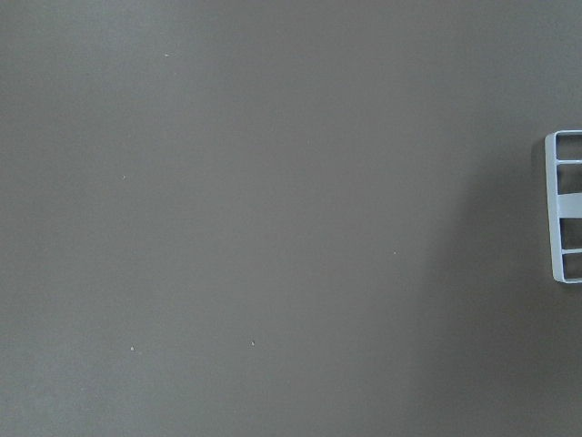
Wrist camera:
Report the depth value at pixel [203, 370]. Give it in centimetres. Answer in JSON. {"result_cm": 38.1}
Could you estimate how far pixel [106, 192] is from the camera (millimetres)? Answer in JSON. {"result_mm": 387}
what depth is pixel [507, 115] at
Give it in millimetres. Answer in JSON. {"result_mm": 380}
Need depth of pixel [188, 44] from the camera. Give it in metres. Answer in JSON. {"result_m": 0.389}
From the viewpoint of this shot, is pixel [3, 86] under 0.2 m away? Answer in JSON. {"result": false}
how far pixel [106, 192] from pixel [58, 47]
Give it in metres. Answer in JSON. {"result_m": 0.143}
